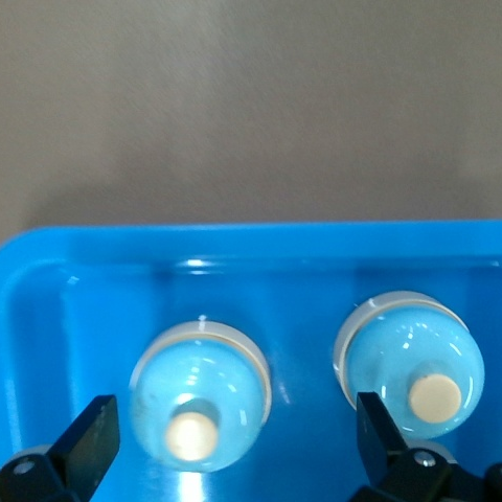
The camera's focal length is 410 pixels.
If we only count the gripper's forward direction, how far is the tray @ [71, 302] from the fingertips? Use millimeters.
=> 31 millimeters
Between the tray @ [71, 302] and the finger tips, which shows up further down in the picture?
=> the finger tips
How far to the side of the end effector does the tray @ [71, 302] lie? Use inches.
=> left: 3.1 inches
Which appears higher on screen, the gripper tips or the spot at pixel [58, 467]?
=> the gripper tips
